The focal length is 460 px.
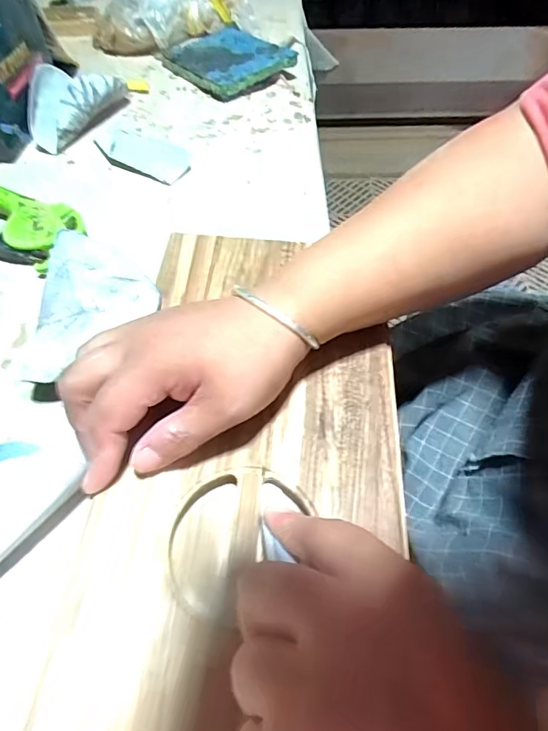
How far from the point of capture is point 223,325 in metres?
0.22

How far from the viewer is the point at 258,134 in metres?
0.45

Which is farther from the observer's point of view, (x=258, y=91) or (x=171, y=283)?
(x=258, y=91)

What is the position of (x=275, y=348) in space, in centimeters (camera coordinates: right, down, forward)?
(0.1, -0.8, 22.4)

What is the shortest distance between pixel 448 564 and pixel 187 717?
0.595 ft

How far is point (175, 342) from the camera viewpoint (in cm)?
21.1

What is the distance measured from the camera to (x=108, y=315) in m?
0.28

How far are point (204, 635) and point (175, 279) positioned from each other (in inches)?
8.45

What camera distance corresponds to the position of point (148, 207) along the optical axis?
1.288ft

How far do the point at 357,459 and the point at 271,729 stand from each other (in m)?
0.13

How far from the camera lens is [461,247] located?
0.25 meters

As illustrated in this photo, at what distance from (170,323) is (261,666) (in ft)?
0.48

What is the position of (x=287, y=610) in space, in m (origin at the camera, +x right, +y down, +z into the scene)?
(0.005, 0.082, 0.155)

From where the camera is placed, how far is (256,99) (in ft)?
1.61

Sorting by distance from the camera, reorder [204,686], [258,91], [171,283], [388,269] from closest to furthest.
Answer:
1. [204,686]
2. [388,269]
3. [171,283]
4. [258,91]

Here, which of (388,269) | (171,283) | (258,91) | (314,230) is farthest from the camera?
(258,91)

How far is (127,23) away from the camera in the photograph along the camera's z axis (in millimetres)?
541

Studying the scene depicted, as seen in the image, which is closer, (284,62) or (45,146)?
(45,146)

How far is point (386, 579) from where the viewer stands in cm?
15.9

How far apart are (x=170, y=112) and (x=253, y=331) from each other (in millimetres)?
366

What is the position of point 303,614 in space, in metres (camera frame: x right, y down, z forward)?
(0.010, 0.082, 0.151)

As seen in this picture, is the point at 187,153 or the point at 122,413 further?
the point at 187,153

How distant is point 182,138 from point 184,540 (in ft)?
1.24
